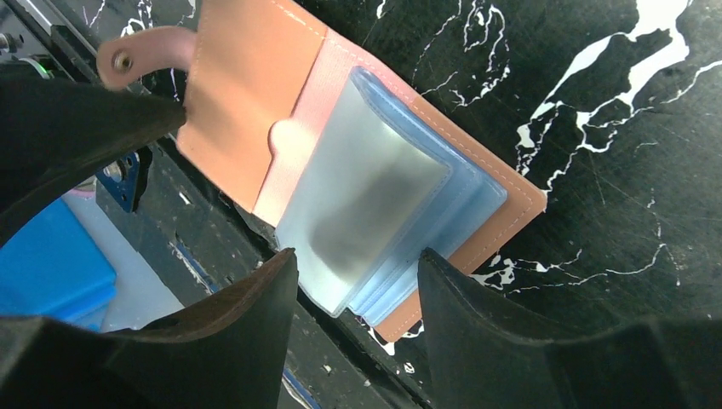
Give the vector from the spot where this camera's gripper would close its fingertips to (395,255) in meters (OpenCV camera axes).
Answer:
(0.016, 0.000, 0.000)

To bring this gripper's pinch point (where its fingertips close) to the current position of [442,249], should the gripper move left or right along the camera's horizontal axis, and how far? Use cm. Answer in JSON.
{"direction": "right", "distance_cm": 3.3}

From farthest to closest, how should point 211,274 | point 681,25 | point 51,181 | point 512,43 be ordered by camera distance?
point 211,274
point 51,181
point 512,43
point 681,25

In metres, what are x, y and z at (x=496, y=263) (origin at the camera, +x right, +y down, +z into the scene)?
(0.053, 0.022, 0.143)

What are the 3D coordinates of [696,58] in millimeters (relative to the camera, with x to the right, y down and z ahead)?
(86, -38, 94)

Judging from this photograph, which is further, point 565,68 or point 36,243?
point 36,243

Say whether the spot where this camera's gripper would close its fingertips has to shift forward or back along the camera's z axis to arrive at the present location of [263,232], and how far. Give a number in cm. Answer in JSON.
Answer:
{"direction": "forward", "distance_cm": 8.1}

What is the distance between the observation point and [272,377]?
10.6 cm

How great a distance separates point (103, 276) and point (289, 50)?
335 millimetres

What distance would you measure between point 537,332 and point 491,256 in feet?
0.264

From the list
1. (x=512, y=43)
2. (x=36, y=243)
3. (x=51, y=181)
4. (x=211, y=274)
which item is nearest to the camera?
(x=512, y=43)

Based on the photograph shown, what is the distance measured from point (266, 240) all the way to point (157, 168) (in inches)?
4.02

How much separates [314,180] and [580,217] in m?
0.100

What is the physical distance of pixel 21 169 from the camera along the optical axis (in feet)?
0.424

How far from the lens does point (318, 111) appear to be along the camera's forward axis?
15.2cm

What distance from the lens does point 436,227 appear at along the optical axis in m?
0.137

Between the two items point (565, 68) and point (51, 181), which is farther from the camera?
point (51, 181)

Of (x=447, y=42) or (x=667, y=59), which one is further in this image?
(x=447, y=42)

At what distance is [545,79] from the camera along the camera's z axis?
0.113m

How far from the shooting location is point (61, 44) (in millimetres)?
266

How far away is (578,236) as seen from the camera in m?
0.124

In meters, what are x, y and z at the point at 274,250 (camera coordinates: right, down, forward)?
(-0.055, 0.027, 0.235)

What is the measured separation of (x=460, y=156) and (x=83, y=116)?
15.4cm

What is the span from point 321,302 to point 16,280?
0.314 meters

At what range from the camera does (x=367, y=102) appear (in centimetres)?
12.9

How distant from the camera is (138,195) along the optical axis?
0.282 m

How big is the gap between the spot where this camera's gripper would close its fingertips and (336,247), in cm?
1.4
